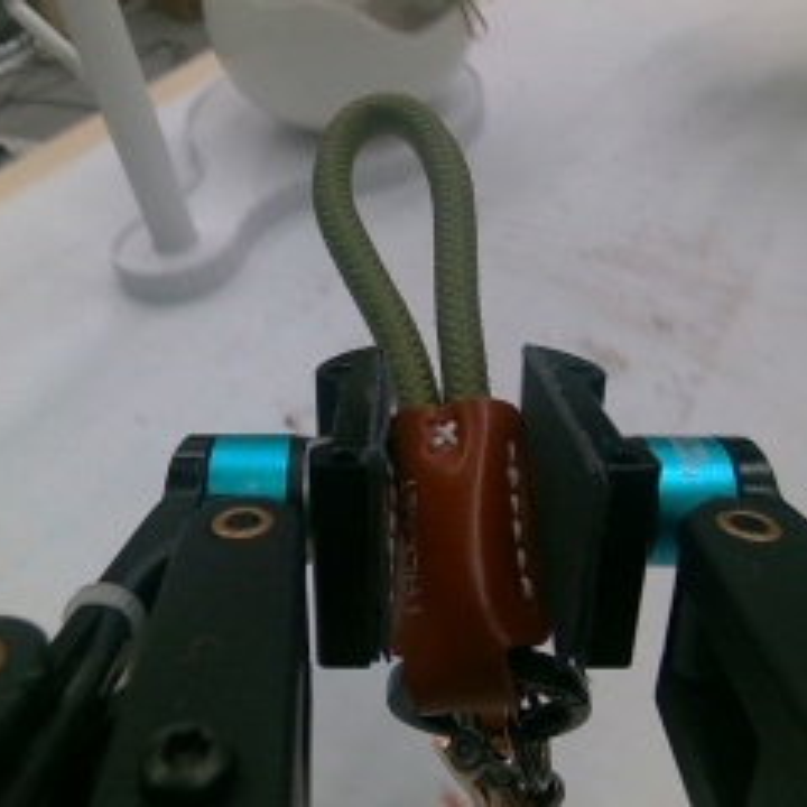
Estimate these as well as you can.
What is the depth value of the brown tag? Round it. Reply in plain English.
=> The distance from the camera to the brown tag is 3 inches.
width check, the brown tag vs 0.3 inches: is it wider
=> yes
